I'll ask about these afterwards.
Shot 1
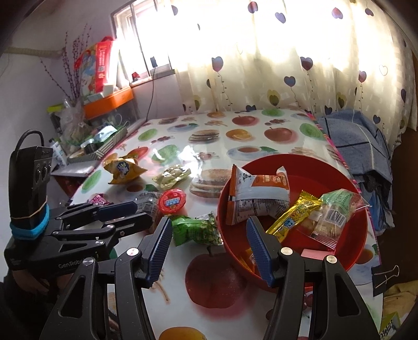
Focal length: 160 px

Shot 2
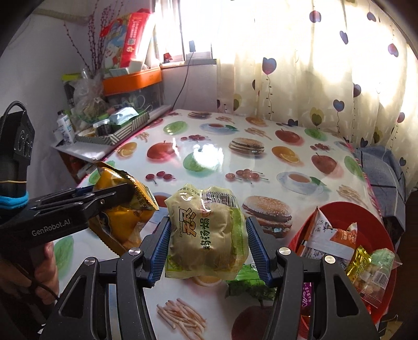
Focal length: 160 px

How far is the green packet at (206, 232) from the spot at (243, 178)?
8.9 inches
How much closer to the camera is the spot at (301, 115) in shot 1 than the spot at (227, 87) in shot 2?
3.0 inches
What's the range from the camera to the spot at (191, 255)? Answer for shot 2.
3.8 inches
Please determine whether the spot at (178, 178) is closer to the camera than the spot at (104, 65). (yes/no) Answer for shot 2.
yes
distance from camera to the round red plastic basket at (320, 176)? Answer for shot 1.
9.1 inches
